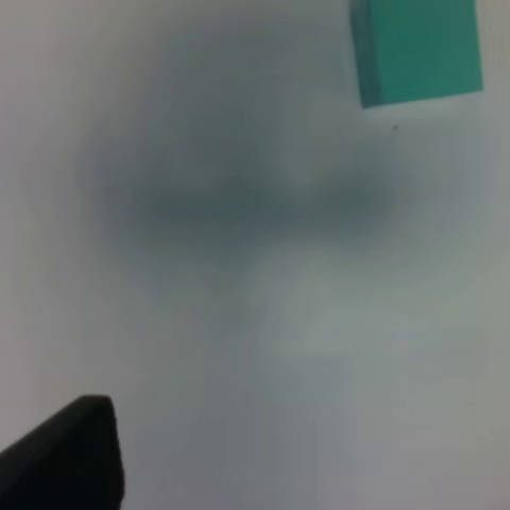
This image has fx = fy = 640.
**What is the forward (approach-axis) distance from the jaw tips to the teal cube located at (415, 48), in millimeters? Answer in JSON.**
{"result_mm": 161}

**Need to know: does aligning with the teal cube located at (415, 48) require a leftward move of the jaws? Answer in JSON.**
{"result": false}

